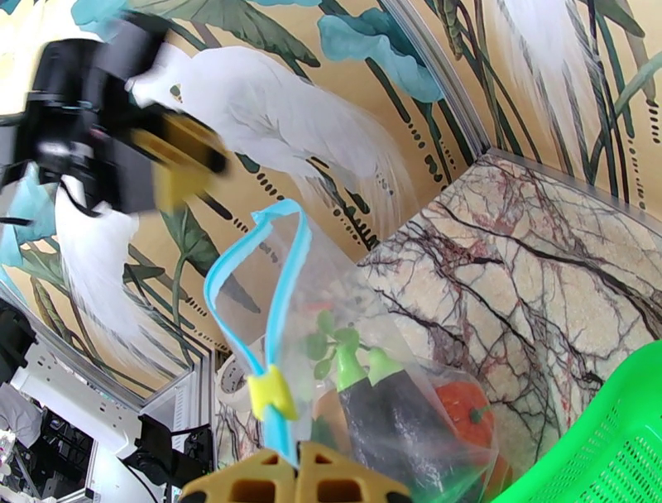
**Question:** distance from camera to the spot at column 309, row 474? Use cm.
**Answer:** Close to 7.0 cm.

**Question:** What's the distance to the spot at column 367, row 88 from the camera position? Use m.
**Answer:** Approximately 0.519 m.

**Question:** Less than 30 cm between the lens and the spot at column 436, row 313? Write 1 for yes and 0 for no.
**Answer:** 0

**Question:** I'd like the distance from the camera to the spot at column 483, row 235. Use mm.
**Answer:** Its depth is about 435 mm.

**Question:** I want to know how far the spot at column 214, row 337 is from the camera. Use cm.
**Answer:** Roughly 66.2 cm.

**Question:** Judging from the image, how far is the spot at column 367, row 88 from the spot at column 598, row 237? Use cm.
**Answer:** Somewhere around 41.9 cm.

